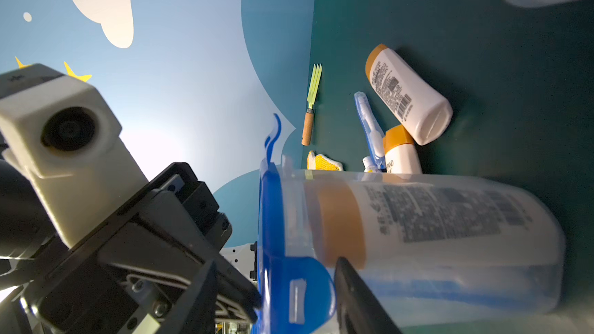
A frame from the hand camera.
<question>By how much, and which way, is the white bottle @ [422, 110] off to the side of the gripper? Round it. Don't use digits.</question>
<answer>Right by eleven centimetres</answer>
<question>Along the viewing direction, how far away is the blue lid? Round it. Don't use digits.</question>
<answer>Nine centimetres</answer>
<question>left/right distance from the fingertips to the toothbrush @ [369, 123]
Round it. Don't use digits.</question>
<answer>Right by eleven centimetres</answer>
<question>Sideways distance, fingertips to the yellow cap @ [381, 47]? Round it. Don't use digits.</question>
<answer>Right by eleven centimetres</answer>
